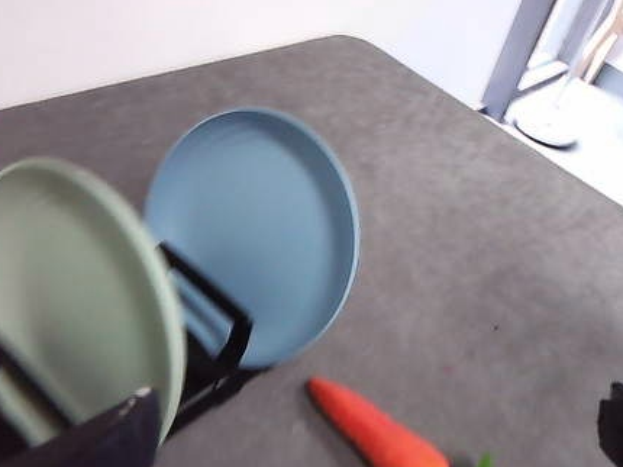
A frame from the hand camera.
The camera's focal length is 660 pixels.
end effector to the blue plate located at [249, 195] axial ... 42 cm
end effector to the carrot located at [410, 466] axial ... 30 cm
end effector to the green plate located at [63, 266] axial ... 31 cm
the blue plate located at [249, 195] side relative to gripper (left/right) ... left
end effector line-up move for the carrot located at [410, 466] ... right 2 cm / down 24 cm
